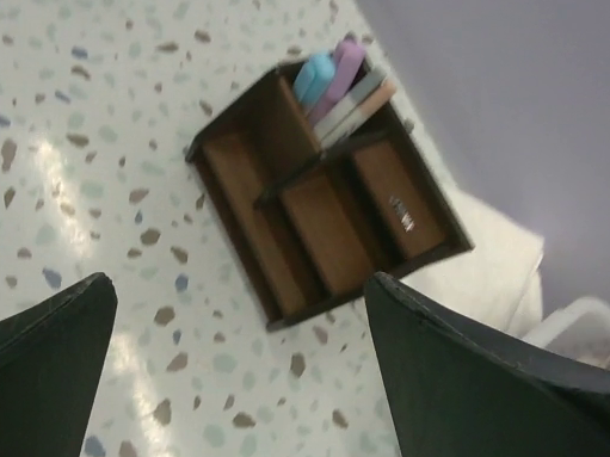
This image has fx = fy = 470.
Prompt: would 60 cm of forward travel leave the gripper short of the purple marker at column 347, row 55
Answer in JSON.
Response: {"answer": false}

Prompt: How far apart are the fingertips and the white bin at column 579, row 332? In centimetres, please. Round it. Answer in JSON.
Response: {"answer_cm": 45}

Prompt: Left or right: which way must the jaws travel to line up with the purple marker at column 347, row 55? Answer in JSON.
Response: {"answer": "right"}

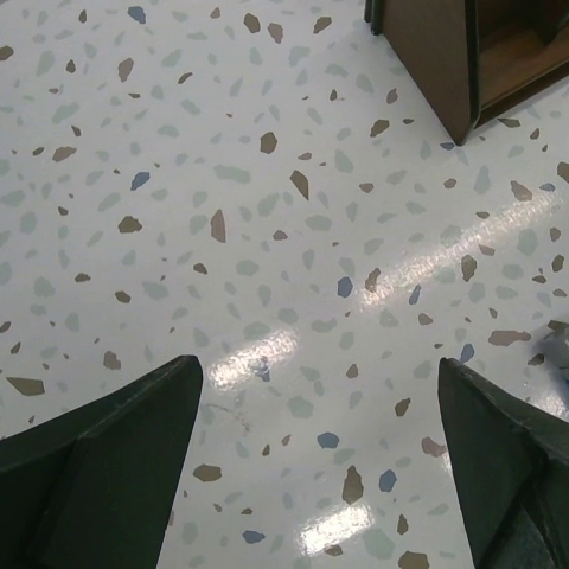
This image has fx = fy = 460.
Prompt: would 50 cm of forward travel leave the gripper short of the organizer at column 466, row 77
Answer in JSON.
Response: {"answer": false}

Prompt: Left or right: which way must the jaws travel to line up with the organizer at column 466, row 77? Answer in JSON.
Response: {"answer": "right"}

